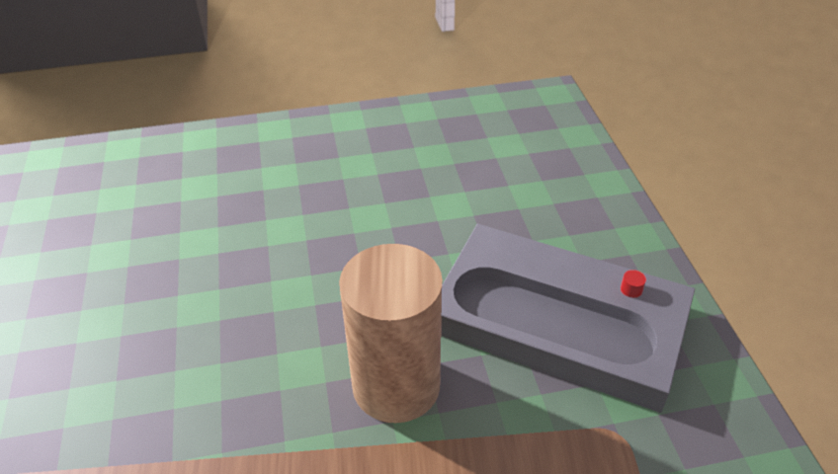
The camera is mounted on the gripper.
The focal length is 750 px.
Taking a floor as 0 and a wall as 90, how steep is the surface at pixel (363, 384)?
approx. 90 degrees
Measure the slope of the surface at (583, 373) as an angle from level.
approx. 90 degrees
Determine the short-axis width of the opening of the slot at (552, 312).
approx. 3.7 centimetres
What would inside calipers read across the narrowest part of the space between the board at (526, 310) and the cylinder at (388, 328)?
approx. 1.6 centimetres
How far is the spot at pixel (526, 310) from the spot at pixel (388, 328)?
approx. 11.9 centimetres
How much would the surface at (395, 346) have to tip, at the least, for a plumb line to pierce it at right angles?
approx. 90 degrees
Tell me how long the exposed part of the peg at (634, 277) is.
approx. 1.0 centimetres
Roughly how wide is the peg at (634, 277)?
approx. 1.2 centimetres
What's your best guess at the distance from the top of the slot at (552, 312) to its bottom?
approx. 1.0 centimetres
